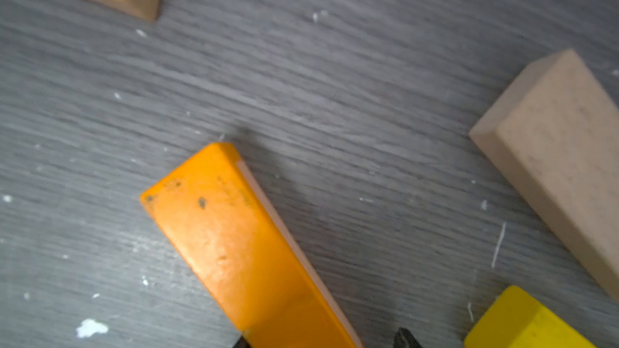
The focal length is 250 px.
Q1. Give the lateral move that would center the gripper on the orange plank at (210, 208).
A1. 3.6 centimetres to the left to line up with the orange plank at (210, 208).

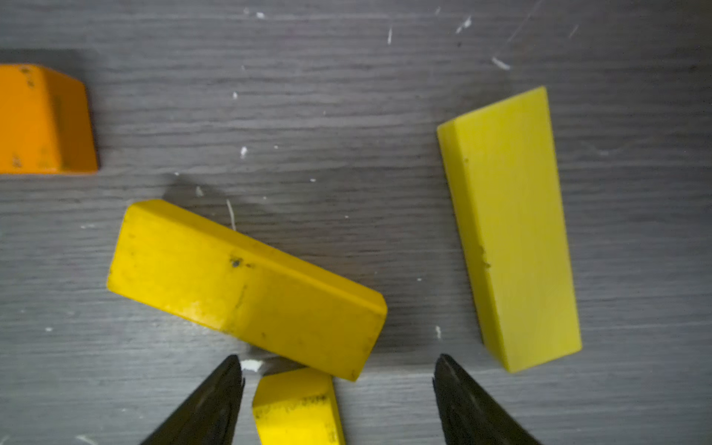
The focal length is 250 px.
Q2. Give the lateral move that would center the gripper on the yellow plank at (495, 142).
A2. 4.6 centimetres to the right to line up with the yellow plank at (495, 142).

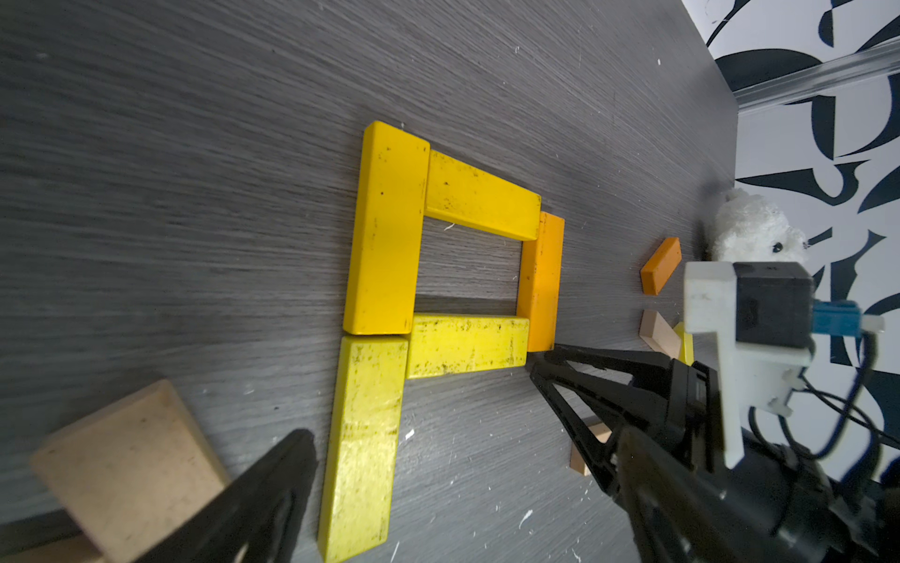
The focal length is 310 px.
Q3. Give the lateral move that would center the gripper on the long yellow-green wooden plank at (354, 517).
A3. 4.5 centimetres to the left to line up with the long yellow-green wooden plank at (354, 517).

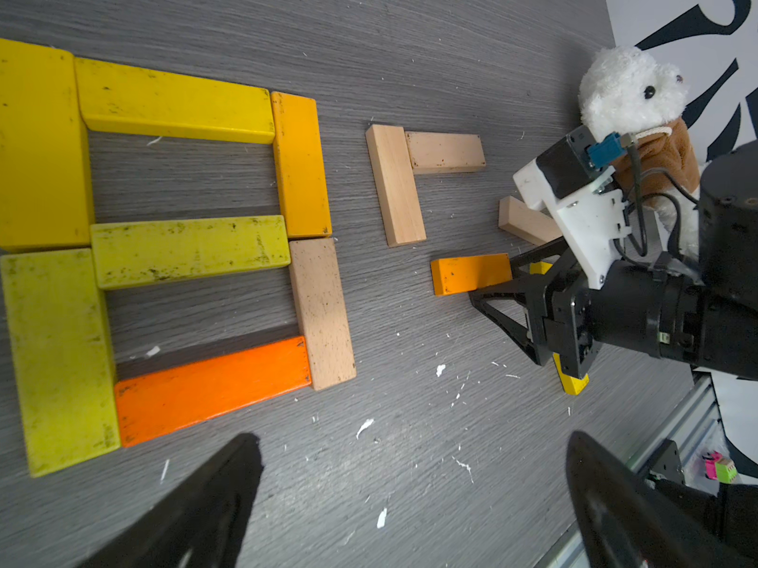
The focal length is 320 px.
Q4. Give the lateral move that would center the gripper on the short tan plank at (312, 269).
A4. 5.9 centimetres to the left to line up with the short tan plank at (312, 269).

